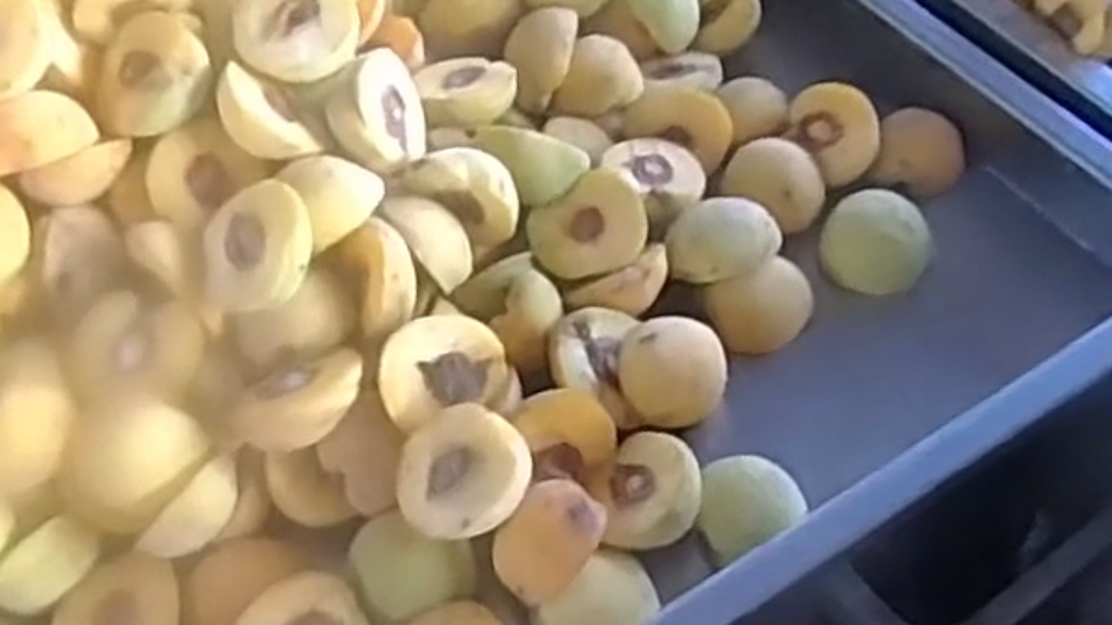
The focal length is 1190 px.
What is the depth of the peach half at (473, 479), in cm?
55.2
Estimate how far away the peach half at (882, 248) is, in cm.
65.9
